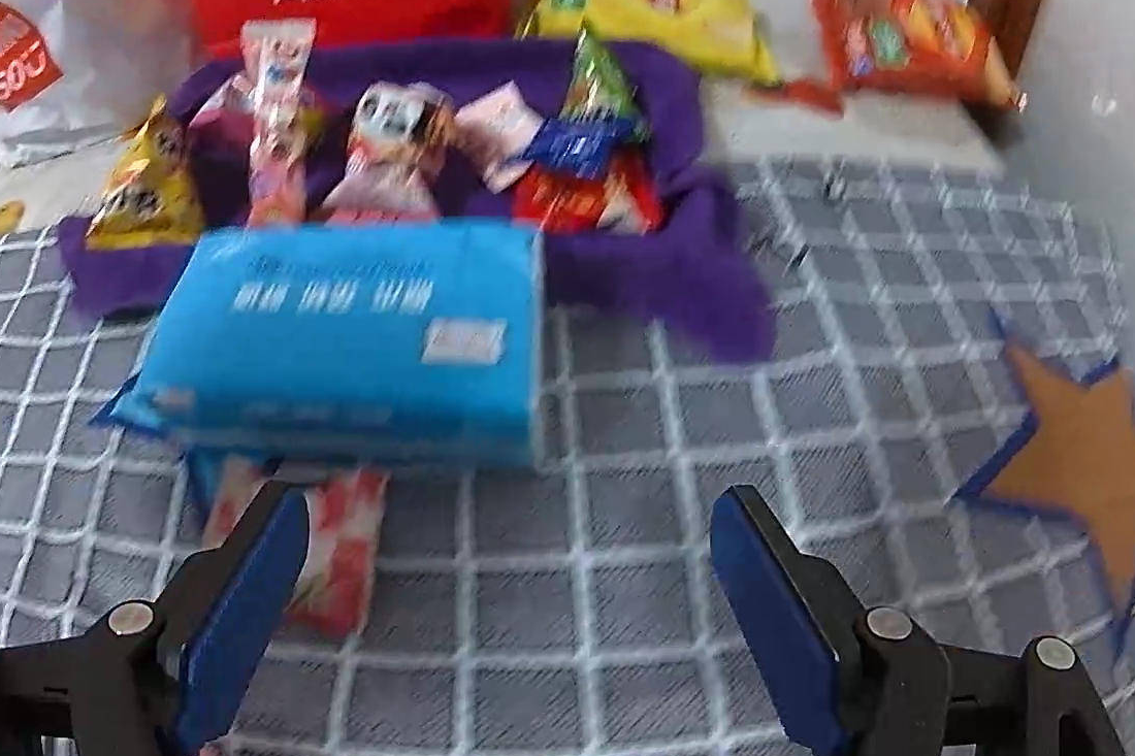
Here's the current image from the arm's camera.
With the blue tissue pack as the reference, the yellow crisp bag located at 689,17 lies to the right in the picture.
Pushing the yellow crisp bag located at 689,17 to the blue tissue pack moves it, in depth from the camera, closer
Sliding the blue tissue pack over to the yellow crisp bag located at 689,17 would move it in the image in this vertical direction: up.
